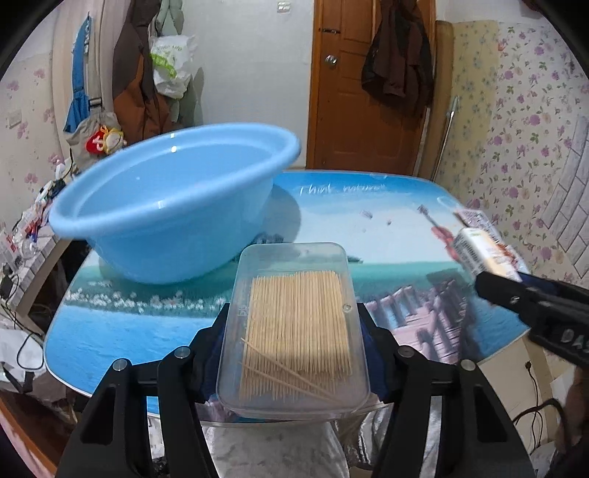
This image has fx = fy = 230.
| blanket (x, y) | Blanket not found. |
